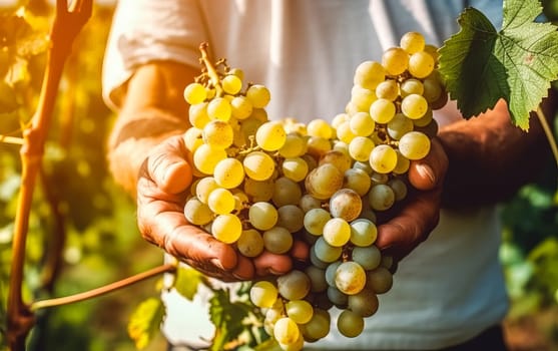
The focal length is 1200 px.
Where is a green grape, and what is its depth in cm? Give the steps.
Pixel: (324, 181)
Edges: (307, 191), (341, 171)
Span in the image = √((341 − 307)² + (191 − 171)²) = 39 px
Real span ≈ 2.0 cm
Distance from the camera = focal length × real span / span in the image = 1200 × 2.0 / 39 = 61.5 cm
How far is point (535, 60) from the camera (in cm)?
62.8
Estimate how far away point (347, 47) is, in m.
0.842
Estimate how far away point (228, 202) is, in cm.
61.0
